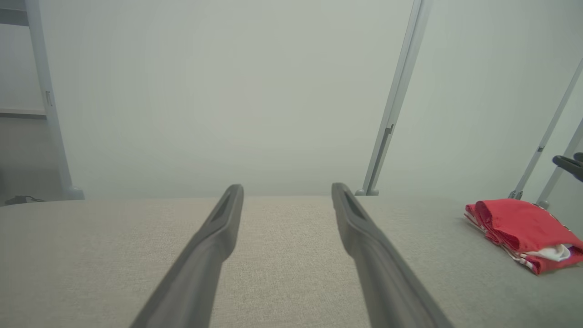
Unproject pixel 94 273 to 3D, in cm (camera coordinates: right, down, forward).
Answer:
(-21.5, 10.6, 23.2)

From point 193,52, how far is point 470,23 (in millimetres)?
904

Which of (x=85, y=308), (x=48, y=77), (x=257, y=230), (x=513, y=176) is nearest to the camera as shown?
(x=85, y=308)

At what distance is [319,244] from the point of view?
32.5 cm

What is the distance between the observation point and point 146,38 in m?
0.512

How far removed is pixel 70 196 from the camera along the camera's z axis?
23.25 inches

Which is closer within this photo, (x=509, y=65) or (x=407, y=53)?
(x=407, y=53)

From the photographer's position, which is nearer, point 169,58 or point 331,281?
point 331,281

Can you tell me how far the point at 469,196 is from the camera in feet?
3.613

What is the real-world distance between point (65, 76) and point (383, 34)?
855 millimetres

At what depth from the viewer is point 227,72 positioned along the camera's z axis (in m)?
0.592

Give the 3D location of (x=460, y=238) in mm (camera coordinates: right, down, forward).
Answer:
(307, 116, 400)

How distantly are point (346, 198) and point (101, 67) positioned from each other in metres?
0.683

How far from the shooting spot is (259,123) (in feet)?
2.196

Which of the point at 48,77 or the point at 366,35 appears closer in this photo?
the point at 48,77

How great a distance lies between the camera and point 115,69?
1.699ft

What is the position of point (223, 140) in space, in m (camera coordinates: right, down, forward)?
(-0.203, -0.100, 0.659)

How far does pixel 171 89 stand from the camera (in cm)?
56.8

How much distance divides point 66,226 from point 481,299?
0.559m

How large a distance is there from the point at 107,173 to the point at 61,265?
0.460m

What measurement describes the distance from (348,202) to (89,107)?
0.706m

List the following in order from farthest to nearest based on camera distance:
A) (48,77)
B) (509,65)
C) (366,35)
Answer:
1. (509,65)
2. (366,35)
3. (48,77)

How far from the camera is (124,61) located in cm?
51.6
